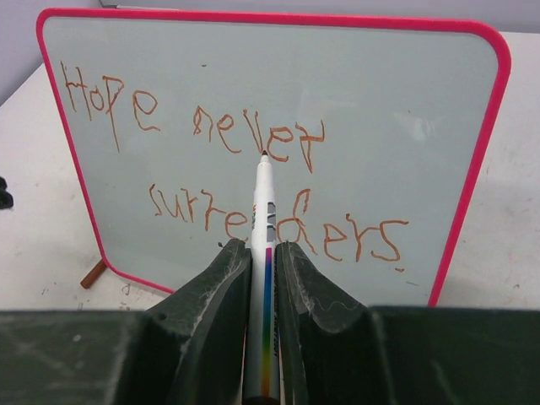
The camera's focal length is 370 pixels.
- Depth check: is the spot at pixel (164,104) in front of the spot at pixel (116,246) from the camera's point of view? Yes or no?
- yes
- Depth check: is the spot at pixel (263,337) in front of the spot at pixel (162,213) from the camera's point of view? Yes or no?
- yes
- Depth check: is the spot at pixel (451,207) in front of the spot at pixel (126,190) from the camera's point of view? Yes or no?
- yes
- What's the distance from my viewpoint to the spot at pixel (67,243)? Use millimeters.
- 493 mm
